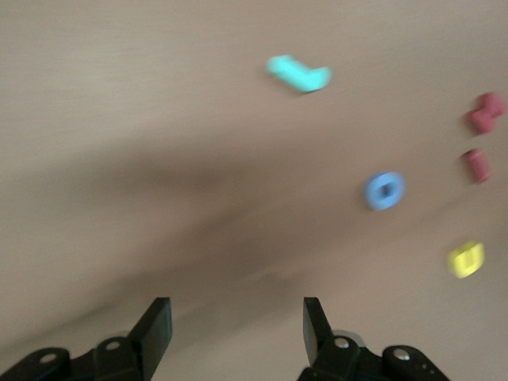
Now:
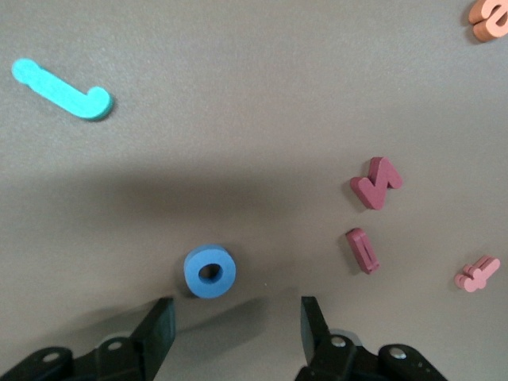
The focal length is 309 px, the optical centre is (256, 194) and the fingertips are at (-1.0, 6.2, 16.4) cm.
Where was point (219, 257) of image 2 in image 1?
[392, 178]
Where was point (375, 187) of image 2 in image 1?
[486, 116]
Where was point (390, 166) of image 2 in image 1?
[497, 98]
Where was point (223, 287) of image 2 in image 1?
[393, 201]
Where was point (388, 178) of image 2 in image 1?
[496, 108]
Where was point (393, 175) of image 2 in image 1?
[499, 105]
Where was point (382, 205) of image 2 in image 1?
[492, 129]
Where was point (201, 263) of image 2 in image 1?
[379, 184]
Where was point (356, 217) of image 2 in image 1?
[472, 141]
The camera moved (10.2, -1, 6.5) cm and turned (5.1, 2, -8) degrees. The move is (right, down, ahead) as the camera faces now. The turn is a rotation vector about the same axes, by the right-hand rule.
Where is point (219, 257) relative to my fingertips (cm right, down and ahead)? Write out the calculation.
Match in image 1: (392, 178)
Lens distortion: small
With the camera's turn undone = (392, 178) rotated by (-5.1, -2, 8) degrees = (379, 224)
Parallax in x = 379 − 219 = 160 px
Pixels from centre = 379 − 256 = 123 px
Depth = (focal length × move right − pixels from centre × move ahead) / parallax = (309 × 10.2 − 123 × 6.5) / 160 = (3151.8 − 799.5) / 160 = 2352.3 / 160 = 14.7 cm
Right of the camera = (x − centre x) × depth / focal length = (219 − 256) × 14.7 / 309 = -1.8 cm
Down from the camera = (y − centre y) × depth / focal length = (257 − 194) × 14.7 / 309 = 3.0 cm
Offset = (right, down, depth) − fingertips = (-1.8, 3.0, 14.7) − (-1.0, 6.2, 16.4) = (-0.8, -3.2, -1.7) cm
Between the fingers? no
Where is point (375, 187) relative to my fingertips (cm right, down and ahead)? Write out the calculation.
Match in image 1: (486, 116)
Lens distortion: small
With the camera's turn undone = (486, 116) rotated by (-5.1, -2, 8) degrees = (473, 177)
Parallax in x = 473 − 375 = 98 px
Pixels from centre = 473 − 256 = 217 px
Depth = (focal length × move right − pixels from centre × move ahead) / parallax = (309 × 10.2 − 217 × 6.5) / 98 = (3151.8 − 1410.5) / 98 = 1741.3 / 98 = 17.8 cm
Right of the camera = (x − centre x) × depth / focal length = (375 − 256) × 17.8 / 309 = 6.9 cm
Down from the camera = (y − centre y) × depth / focal length = (187 − 194) × 17.8 / 309 = -0.4 cm
Offset = (right, down, depth) − fingertips = (6.9, -0.4, 17.8) − (-1.0, 6.2, 16.4) = (7.9, -6.6, 1.4) cm
Between the fingers? no
